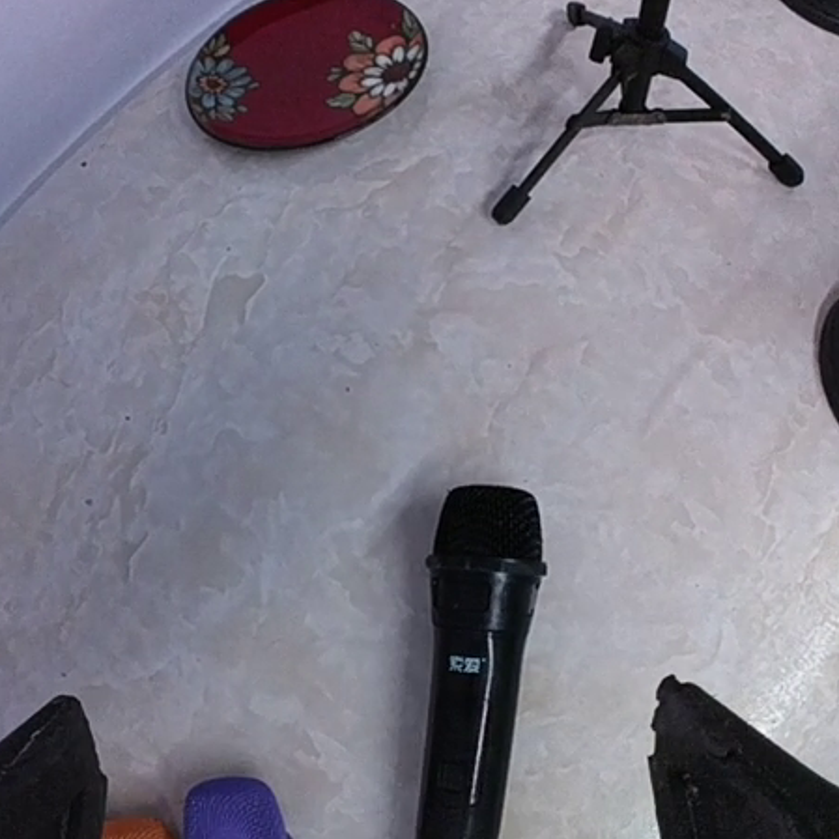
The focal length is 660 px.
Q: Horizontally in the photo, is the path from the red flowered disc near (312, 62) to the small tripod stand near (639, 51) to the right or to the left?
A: Right.
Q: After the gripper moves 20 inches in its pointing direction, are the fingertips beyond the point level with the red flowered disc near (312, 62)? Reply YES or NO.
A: YES.
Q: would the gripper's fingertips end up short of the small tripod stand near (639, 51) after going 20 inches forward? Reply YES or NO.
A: NO.
